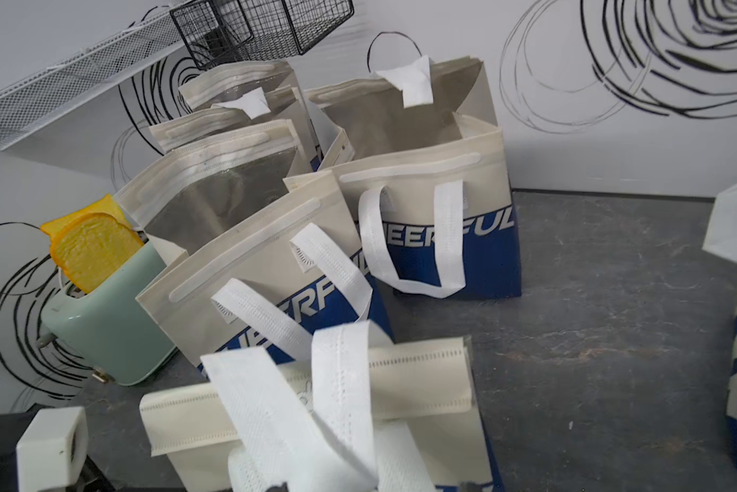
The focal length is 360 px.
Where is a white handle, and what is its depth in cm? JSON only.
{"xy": [447, 196], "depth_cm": 32.0}
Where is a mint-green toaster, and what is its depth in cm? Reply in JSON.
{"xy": [100, 322], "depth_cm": 53.7}
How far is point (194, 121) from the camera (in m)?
0.462
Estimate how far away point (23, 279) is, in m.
0.631
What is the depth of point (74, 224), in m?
0.515
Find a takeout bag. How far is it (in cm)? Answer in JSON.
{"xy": [277, 280], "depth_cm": 34.6}
